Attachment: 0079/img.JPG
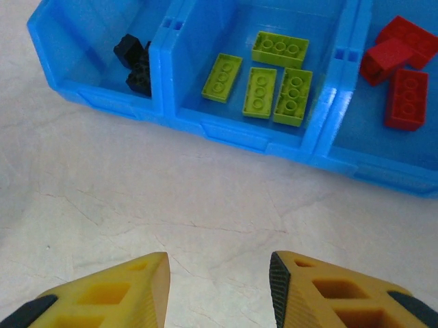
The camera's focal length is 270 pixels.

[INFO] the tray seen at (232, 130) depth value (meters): 0.27
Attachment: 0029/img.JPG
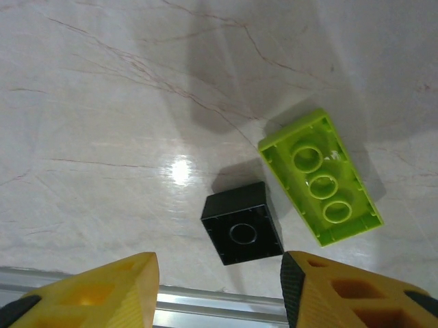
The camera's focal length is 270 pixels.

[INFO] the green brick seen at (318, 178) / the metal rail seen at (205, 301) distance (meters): 0.12
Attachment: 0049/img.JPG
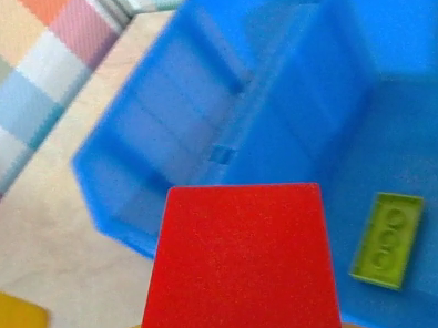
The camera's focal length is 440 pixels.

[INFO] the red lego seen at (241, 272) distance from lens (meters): 0.07
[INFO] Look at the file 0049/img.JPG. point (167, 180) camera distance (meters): 0.42
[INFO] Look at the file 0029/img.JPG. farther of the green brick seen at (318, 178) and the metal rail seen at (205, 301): metal rail
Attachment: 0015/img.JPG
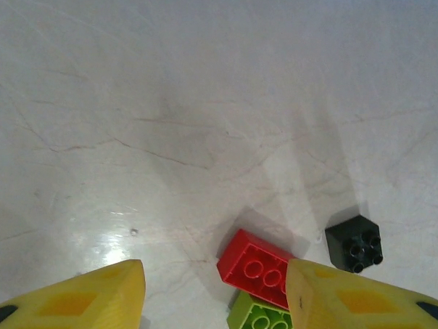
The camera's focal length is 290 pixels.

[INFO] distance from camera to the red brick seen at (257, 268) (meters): 0.19
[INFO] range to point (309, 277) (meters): 0.08
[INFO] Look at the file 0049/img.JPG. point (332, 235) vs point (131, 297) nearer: point (332, 235)
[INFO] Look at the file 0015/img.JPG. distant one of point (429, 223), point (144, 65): point (429, 223)
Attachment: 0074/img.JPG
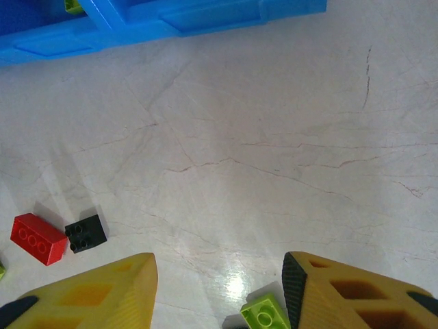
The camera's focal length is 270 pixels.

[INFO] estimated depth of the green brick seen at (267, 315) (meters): 0.23
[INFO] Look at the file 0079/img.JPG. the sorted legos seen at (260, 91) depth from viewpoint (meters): 0.33
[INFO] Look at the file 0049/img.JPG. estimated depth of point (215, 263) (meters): 0.08
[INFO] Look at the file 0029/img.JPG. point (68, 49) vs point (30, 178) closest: point (68, 49)
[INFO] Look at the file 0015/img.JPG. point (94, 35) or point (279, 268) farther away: point (279, 268)
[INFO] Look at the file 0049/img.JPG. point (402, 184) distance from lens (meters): 0.31
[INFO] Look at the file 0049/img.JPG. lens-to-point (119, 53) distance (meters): 0.71
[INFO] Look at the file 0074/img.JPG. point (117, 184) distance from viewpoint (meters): 0.29
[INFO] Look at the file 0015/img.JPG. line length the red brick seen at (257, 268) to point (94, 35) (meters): 0.17
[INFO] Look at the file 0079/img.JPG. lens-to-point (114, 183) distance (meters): 0.32
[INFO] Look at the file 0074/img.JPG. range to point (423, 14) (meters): 0.18
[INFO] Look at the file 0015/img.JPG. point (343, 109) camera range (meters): 0.20
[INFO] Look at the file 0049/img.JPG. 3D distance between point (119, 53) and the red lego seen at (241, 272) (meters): 0.69
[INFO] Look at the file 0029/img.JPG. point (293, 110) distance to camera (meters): 0.12
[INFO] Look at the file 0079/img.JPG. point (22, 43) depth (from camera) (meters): 0.42
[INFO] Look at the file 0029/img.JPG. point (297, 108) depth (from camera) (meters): 0.12
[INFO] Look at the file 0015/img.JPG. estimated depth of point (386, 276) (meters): 0.24
